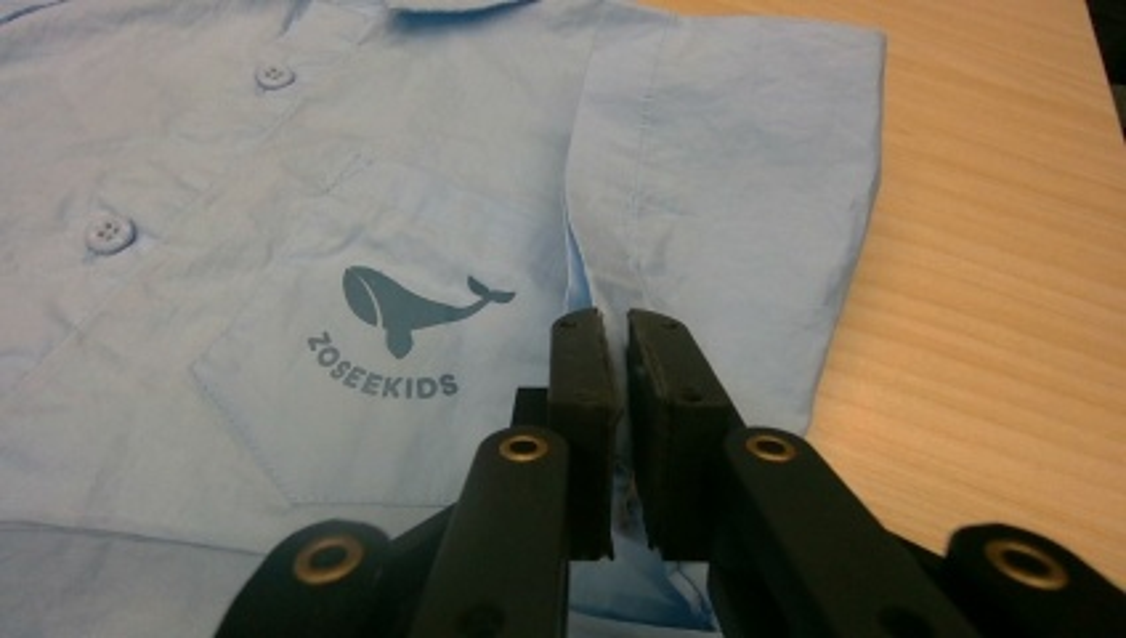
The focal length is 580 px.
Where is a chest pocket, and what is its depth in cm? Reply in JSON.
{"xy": [365, 365], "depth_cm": 14.7}
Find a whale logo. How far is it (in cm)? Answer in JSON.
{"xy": [386, 304], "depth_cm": 15.4}
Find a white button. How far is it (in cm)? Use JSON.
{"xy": [110, 232], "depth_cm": 15.8}
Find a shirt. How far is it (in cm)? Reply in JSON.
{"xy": [330, 187], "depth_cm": 17.0}
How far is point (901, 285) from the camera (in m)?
0.18
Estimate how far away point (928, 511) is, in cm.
14.3
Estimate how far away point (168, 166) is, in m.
0.17
